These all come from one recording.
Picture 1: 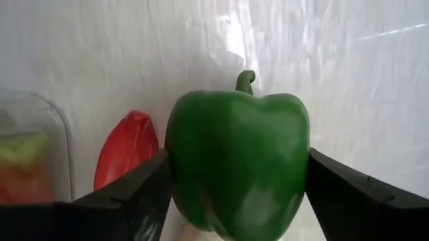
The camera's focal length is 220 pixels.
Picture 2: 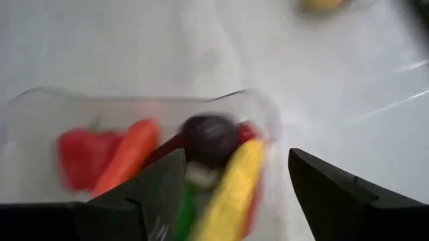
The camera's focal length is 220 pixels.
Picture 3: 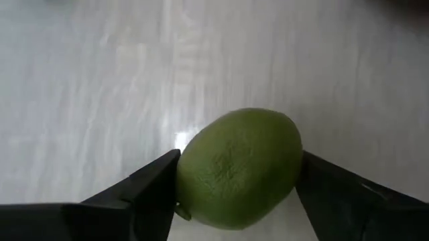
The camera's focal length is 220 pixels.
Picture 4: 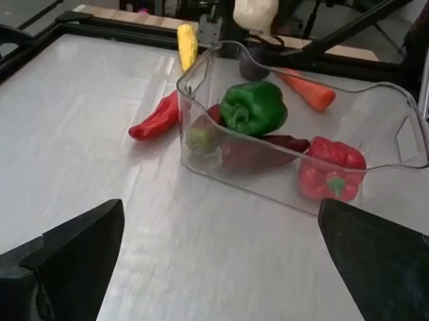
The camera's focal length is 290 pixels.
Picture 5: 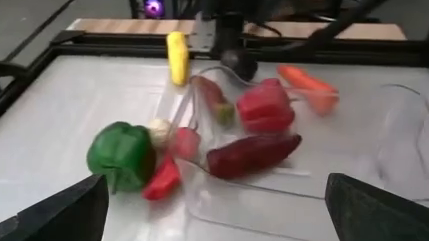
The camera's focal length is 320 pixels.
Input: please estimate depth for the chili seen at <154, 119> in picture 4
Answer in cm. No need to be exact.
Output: About 38 cm from the camera.
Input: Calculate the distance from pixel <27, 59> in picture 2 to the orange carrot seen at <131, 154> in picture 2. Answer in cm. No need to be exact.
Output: They're about 27 cm apart.
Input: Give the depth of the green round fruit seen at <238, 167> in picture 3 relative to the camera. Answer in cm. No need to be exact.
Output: I'd say 8 cm.
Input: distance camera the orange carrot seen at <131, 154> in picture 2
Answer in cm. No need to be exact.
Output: It's roughly 23 cm from the lens.
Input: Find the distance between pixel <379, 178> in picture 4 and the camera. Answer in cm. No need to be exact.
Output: It's 41 cm away.
